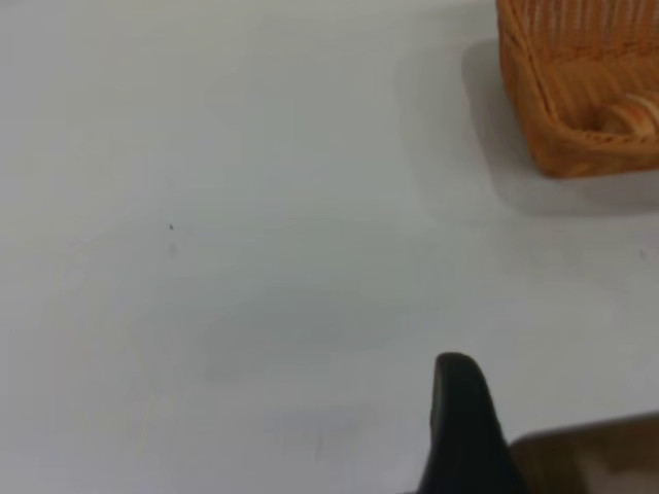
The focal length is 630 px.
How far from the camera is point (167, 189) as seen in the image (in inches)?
20.65

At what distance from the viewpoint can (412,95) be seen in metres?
0.58

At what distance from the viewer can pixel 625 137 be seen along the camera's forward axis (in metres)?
0.44

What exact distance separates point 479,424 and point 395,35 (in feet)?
1.87

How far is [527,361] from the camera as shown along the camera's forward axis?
1.502 ft

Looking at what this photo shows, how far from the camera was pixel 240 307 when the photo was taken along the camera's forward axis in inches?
18.67

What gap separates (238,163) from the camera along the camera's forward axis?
0.54m

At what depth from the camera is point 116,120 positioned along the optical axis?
1.834 feet

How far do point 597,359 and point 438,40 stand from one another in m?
0.34

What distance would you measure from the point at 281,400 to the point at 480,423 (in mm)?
354

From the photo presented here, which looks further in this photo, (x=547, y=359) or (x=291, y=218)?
(x=291, y=218)

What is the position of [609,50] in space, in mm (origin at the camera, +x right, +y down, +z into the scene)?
(253, -189, 591)

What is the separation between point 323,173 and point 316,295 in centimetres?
11.6

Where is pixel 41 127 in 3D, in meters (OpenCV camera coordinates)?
(-0.256, -0.111, 0.554)

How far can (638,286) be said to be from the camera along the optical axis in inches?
19.28

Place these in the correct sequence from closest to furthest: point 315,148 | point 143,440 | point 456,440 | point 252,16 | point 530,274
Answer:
point 456,440, point 143,440, point 530,274, point 315,148, point 252,16

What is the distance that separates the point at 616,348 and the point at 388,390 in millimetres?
171

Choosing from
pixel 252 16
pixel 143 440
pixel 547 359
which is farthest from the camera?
pixel 252 16

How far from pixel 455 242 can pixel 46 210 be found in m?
0.33

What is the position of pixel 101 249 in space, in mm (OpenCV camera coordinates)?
(-184, -4, 496)

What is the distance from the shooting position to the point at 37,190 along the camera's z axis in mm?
522

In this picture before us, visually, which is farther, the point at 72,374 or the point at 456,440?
the point at 72,374

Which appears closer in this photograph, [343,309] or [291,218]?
[343,309]
